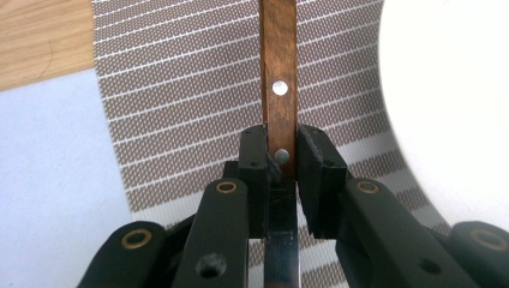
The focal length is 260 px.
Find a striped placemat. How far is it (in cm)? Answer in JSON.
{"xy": [177, 46], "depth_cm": 14.9}
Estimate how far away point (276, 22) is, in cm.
9.4
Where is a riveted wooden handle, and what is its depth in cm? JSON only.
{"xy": [285, 131], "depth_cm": 9.6}
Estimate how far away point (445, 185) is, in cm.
11.2
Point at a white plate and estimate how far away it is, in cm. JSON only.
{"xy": [444, 37], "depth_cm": 14.3}
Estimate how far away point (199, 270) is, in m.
0.046
